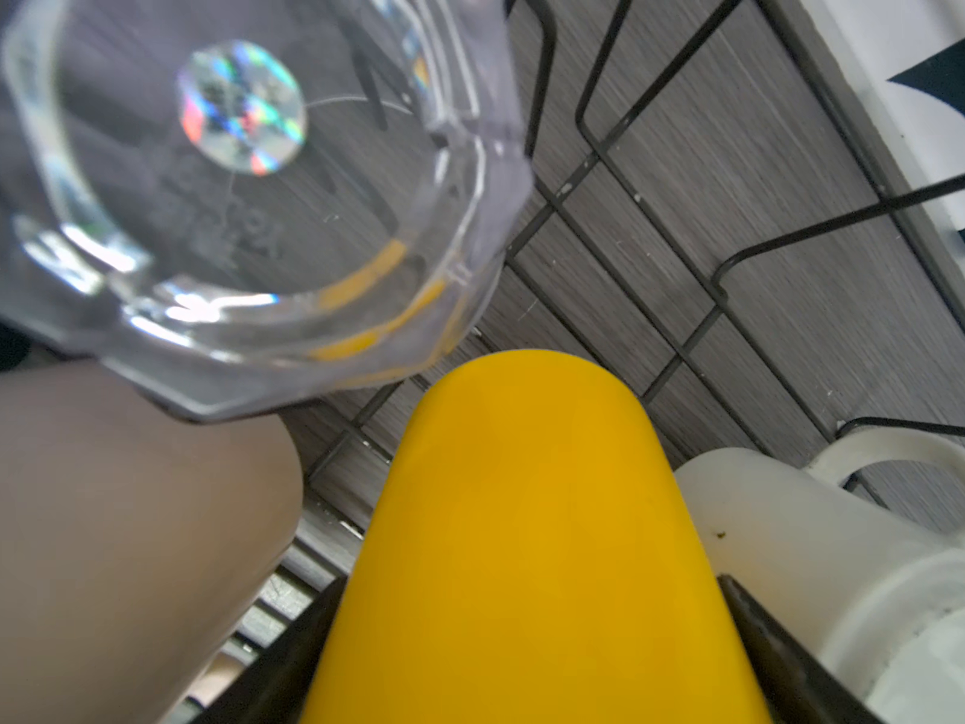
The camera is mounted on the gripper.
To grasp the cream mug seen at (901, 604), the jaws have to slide right.
